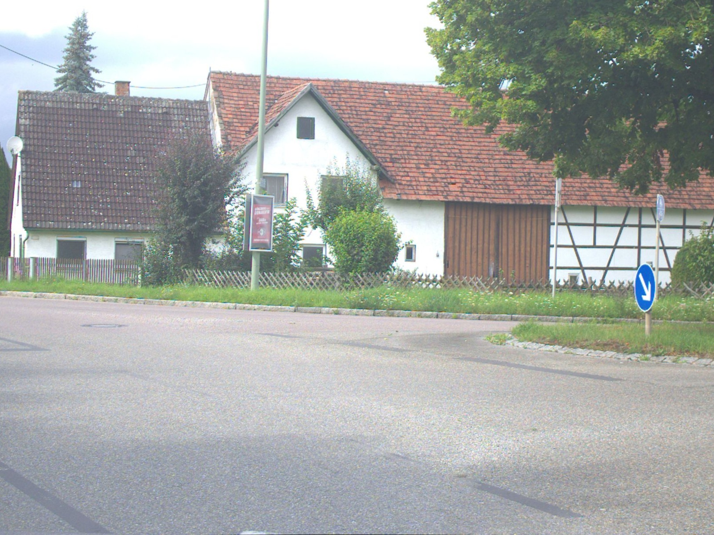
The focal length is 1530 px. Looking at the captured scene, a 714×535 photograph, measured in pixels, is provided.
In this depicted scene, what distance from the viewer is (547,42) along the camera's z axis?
1946 cm

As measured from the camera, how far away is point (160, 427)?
11.7 meters

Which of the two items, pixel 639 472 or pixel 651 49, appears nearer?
pixel 639 472

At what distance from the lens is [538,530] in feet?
26.0

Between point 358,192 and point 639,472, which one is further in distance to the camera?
point 358,192

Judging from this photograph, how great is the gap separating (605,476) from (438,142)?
5056 cm

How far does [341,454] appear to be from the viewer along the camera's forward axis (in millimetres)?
10488

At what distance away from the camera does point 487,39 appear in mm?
20606

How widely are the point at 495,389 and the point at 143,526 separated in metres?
7.12

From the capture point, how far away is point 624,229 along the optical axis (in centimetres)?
6036

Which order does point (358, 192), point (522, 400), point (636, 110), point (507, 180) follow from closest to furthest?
point (522, 400), point (636, 110), point (358, 192), point (507, 180)

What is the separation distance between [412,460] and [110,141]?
48277 millimetres

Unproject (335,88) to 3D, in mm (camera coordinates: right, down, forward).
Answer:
(-868, -7102, 60902)

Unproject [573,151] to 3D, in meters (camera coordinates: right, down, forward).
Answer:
(3.15, -1.68, 22.34)

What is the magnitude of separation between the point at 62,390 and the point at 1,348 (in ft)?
17.7

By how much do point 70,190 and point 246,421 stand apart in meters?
44.3

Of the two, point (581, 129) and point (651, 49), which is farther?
point (581, 129)

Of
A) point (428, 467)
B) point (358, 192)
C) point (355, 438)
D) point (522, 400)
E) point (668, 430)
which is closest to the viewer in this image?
point (428, 467)

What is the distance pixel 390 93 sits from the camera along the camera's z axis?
201ft

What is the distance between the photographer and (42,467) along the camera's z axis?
9814mm

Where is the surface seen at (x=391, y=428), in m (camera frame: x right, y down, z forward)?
(0.26, 1.24, 11.87)

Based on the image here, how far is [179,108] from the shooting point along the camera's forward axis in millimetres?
59186

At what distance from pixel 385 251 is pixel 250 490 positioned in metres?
29.1
